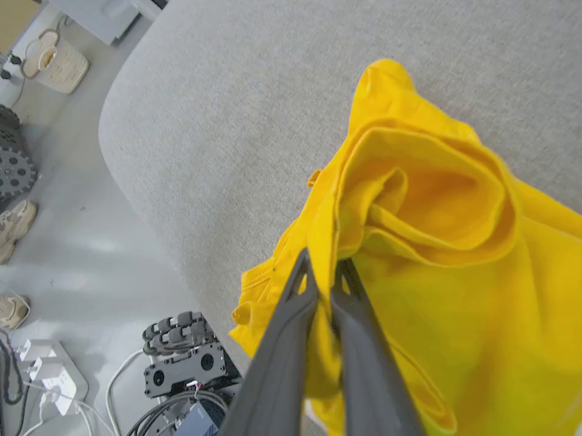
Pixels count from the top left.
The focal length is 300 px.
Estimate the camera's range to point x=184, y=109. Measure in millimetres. The depth is 304 mm.
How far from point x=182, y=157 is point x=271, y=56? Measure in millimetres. Just about 121 mm.
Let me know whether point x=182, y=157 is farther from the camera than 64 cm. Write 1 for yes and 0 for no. 0
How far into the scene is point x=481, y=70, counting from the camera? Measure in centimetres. 15.9 cm or so.
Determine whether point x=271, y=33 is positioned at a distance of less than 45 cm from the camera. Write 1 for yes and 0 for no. 1
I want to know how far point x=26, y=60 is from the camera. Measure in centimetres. I'd estimate 128.9 cm.
